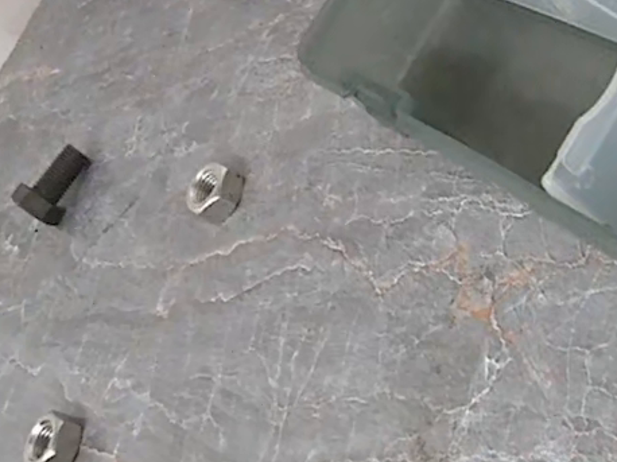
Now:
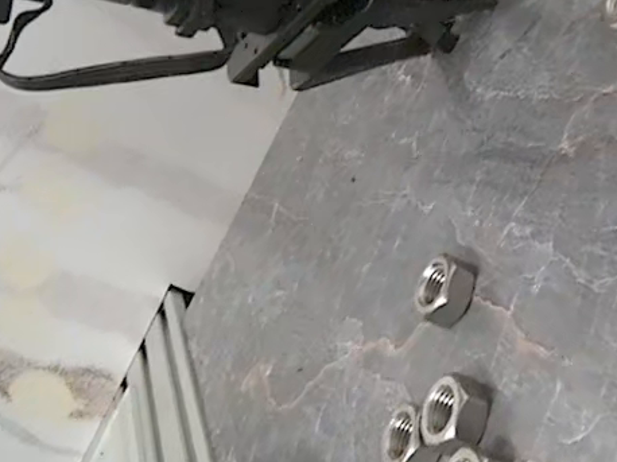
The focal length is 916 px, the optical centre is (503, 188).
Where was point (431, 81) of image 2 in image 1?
[39, 251]
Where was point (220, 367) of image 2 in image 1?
out of view
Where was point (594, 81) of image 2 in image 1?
[183, 254]
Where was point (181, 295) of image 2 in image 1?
out of view
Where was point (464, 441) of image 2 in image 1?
out of view
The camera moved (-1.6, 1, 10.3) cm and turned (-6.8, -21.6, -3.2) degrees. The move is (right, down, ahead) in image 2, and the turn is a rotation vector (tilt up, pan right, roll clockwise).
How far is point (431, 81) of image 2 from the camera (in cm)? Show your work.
Same point in image 1: (39, 251)
Lens distortion: small, but non-square pixels can throw off triangulation
Estimated depth ≈ 45.9 cm
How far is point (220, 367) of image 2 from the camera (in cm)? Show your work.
Same point in image 1: out of view, so can't triangulate
Estimated depth ≈ 54.2 cm
